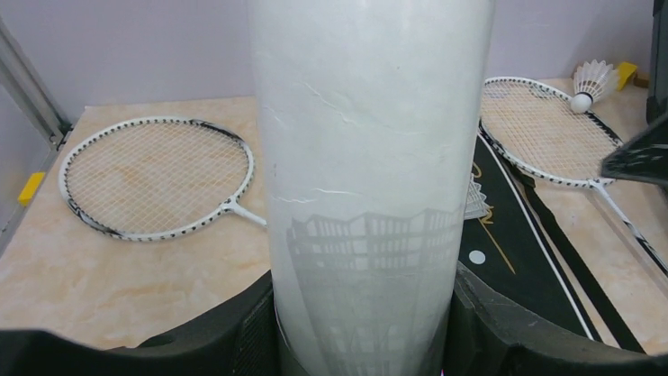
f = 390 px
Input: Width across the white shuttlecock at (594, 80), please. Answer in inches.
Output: 2.6 in.
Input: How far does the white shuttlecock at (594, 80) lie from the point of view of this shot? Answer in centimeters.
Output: 56.0 cm.
